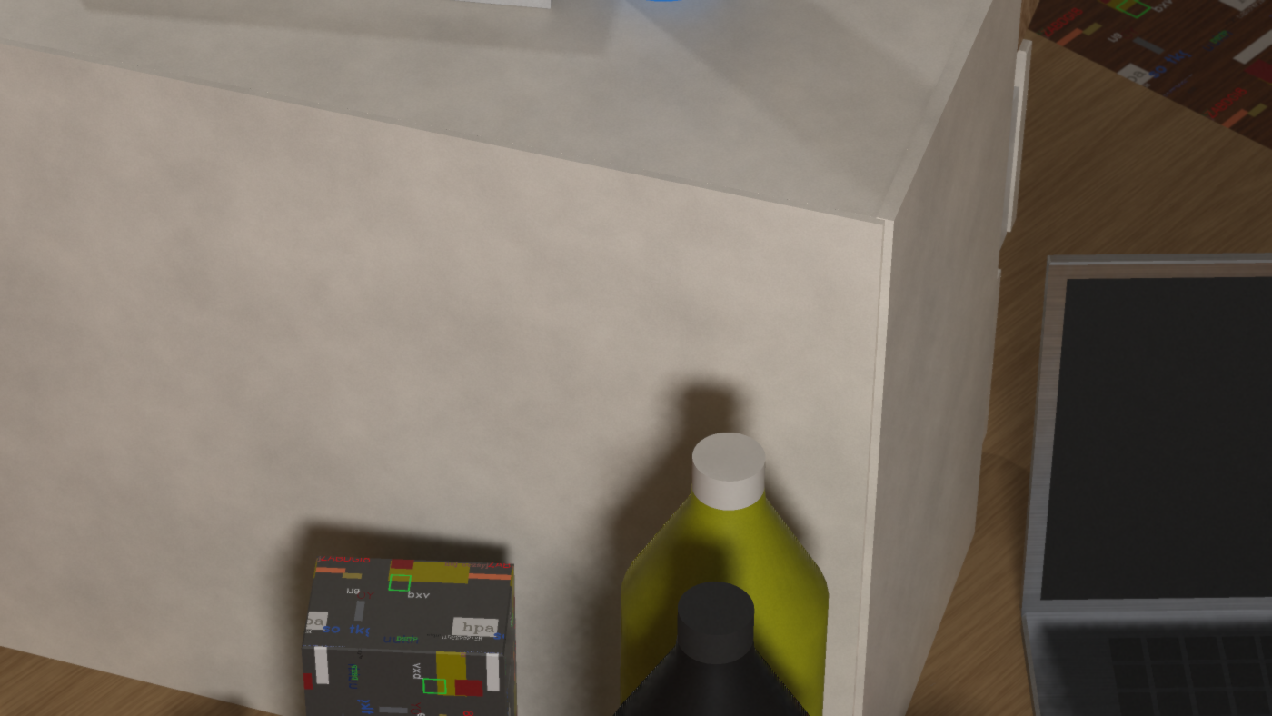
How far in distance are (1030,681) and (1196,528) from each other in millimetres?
112

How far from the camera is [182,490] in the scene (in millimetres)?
1767

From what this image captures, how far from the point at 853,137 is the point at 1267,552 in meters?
0.415

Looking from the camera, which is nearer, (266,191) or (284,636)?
(266,191)

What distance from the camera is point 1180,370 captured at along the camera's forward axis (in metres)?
1.804

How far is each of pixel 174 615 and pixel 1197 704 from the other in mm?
503

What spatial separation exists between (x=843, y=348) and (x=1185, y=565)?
0.363m

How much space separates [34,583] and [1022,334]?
1.878 ft

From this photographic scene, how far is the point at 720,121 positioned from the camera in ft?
5.198

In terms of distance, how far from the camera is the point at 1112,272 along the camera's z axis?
1771mm

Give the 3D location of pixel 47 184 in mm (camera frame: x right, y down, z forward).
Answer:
(-262, -77, 1669)

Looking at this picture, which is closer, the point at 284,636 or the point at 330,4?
the point at 330,4

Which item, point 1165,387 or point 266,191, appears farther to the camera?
point 1165,387

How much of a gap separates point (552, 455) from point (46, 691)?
33.7cm

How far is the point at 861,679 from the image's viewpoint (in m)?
1.706

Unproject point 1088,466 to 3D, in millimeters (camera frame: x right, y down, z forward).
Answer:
(222, 53, 1835)

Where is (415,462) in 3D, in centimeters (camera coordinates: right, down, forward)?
(-10.0, 4.8, 170.5)

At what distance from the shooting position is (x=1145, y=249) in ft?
6.988

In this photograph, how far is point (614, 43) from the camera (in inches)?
64.06

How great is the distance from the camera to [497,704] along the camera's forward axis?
166.3 cm

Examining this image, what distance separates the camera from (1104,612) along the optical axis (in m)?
1.888
